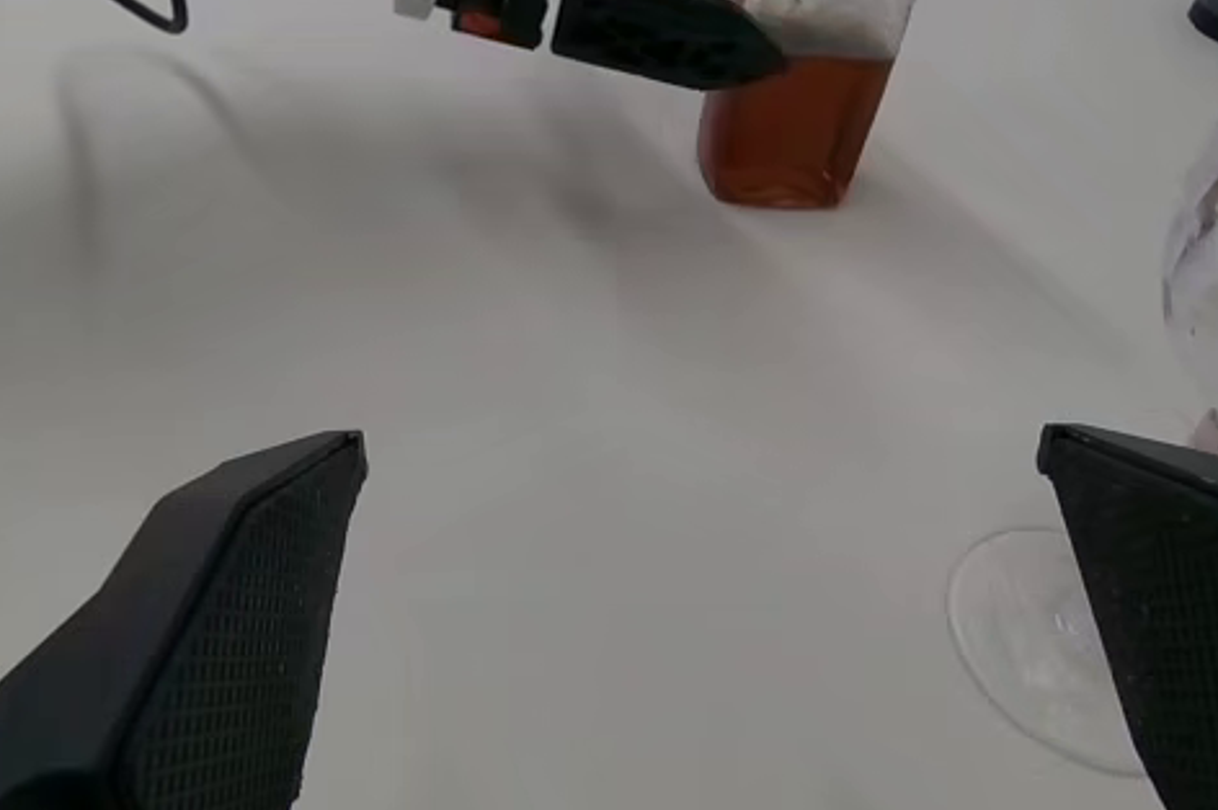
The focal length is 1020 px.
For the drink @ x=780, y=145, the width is 0.06 metres.
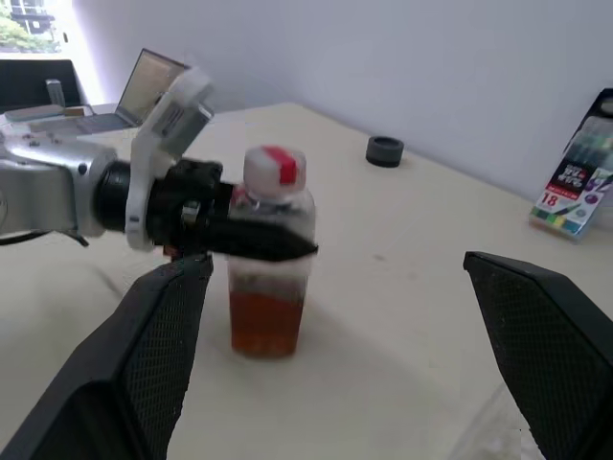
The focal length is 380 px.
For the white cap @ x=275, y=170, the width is 0.04 metres.
